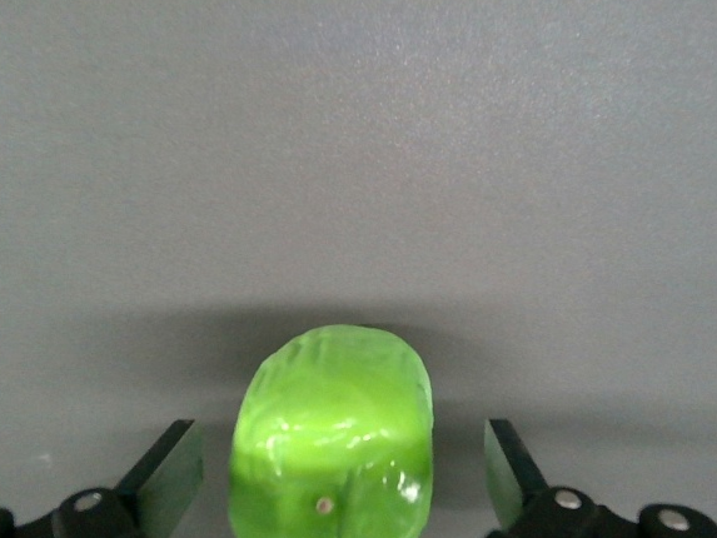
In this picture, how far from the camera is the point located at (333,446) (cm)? Its depth is about 11.7 cm.
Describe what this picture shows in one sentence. A shiny, bright green rounded object sits on a plain grey surface between the two jaws of a gripper.
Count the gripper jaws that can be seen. There are two gripper jaws in view.
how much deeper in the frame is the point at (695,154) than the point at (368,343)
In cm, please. Around 2.7 cm deeper.
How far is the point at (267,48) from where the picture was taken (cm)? It's about 17.2 cm away.
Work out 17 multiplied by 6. 17 multiplied by 6 is 102.
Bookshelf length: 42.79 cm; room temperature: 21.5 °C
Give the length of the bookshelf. 42.79 cm
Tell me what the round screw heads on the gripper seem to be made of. They seem to be made of metal.
